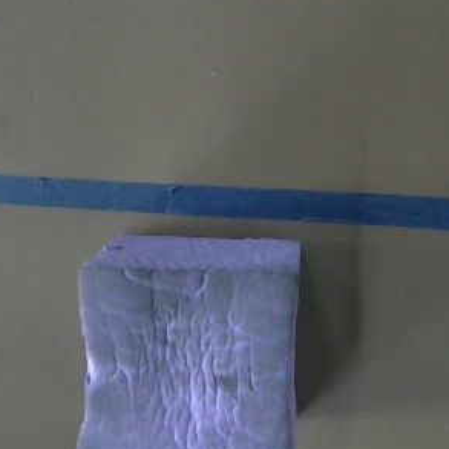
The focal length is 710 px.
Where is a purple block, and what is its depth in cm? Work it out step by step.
Location: (190, 373)
Edges: (87, 369), (294, 374)
Apparent span = √((294 − 87)² + (374 − 369)²) = 207 px
True span ≈ 5.0 cm
Depth = focal length × true span / apparent span = 710 × 5.0 / 207 = 17.1 cm
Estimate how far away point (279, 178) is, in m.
0.221
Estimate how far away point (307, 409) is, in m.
0.231
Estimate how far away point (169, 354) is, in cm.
17.0
